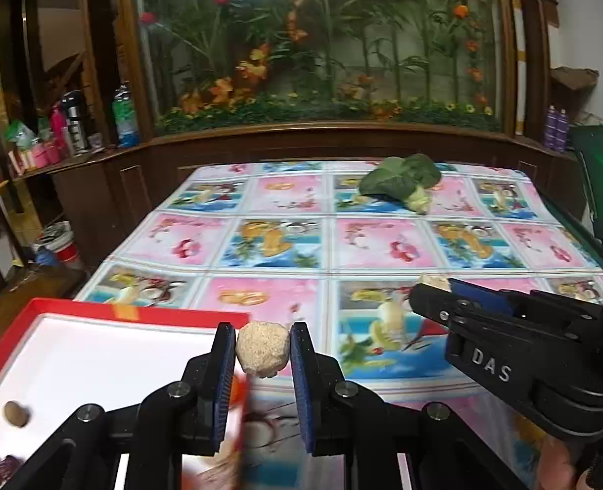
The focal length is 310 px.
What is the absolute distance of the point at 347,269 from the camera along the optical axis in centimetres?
35.0

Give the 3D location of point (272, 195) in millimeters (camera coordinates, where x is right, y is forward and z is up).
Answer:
(-51, 541, 89)

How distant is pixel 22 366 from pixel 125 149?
1331 mm

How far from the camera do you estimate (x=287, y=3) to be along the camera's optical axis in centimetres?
99.9

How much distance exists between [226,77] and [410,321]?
1295mm

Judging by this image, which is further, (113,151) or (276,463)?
(113,151)

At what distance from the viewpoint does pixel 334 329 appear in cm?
27.7

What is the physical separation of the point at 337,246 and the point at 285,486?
292 mm

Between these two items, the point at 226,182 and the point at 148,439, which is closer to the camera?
the point at 148,439

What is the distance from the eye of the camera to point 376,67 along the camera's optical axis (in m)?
1.18

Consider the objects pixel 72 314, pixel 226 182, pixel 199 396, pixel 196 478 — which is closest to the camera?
pixel 199 396

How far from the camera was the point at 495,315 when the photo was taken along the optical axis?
114 mm

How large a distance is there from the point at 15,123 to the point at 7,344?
181.2 centimetres

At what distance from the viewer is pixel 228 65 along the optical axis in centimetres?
116.3

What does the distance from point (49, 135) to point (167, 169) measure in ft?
3.17

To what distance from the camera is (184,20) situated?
3.430ft

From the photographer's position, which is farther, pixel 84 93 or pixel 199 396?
pixel 84 93

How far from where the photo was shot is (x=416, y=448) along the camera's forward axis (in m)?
0.07

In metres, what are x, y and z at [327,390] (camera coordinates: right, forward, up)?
(0.008, 0.080, -0.041)

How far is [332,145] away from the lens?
1262mm

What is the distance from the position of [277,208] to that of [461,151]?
112.2cm

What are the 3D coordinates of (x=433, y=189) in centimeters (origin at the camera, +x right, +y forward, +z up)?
(25.0, 53.4, 10.4)

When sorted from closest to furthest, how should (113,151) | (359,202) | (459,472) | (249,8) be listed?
(459,472), (359,202), (249,8), (113,151)
